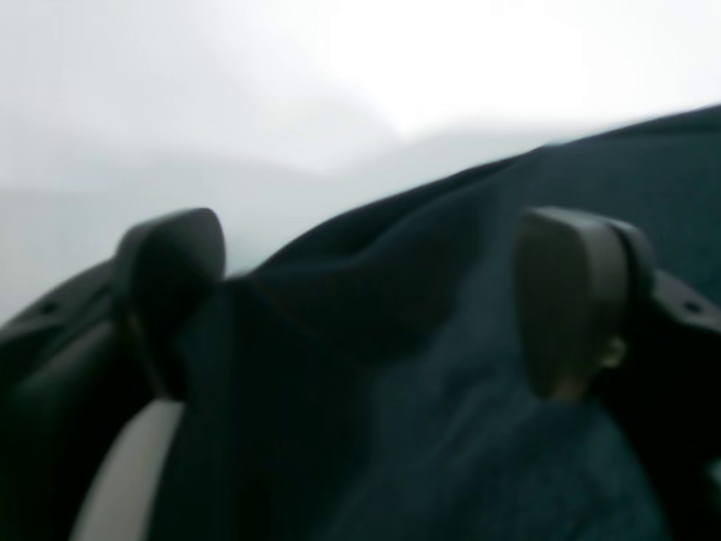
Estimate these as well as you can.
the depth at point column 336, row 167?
Roughly 4.7 in.
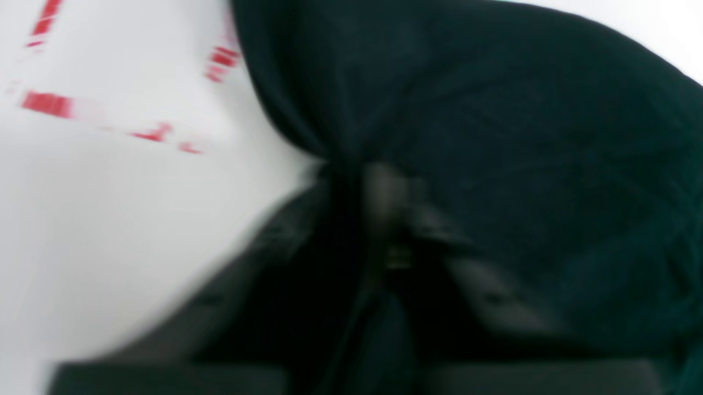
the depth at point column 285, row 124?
Roughly 4.4 in.
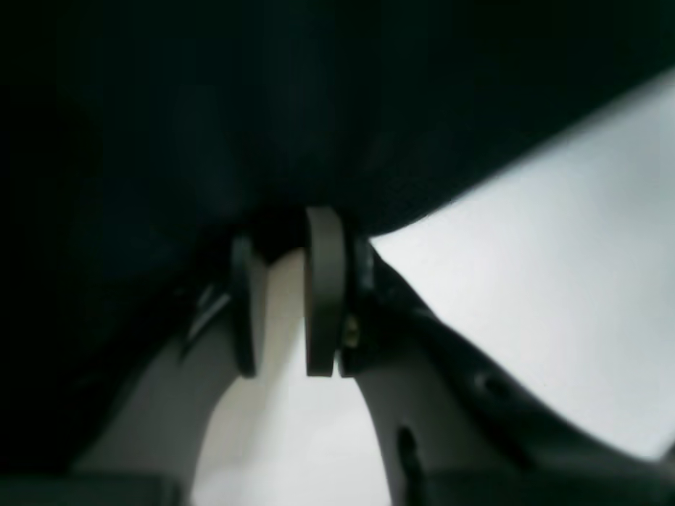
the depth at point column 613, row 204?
Roughly 6.0 in.
